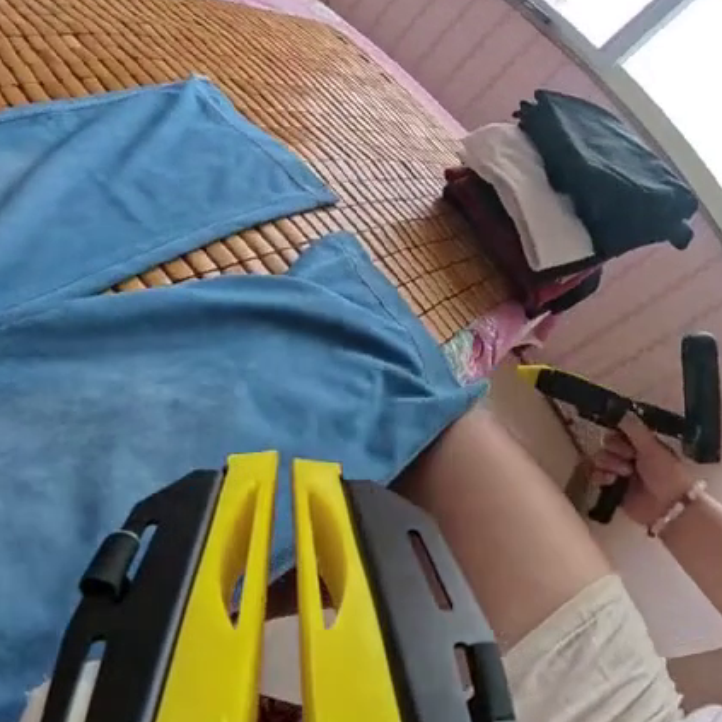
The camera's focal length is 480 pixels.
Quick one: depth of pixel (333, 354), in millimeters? Pixel (333, 354) sits about 522 mm away.
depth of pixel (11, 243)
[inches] Roughly 14.6 in.
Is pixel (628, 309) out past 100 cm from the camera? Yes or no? Yes
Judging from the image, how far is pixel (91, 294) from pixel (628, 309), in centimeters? roughly 234.0 cm
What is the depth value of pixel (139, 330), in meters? It's roughly 0.389 m from the lens.
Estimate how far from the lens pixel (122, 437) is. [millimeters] Depth: 334 mm.
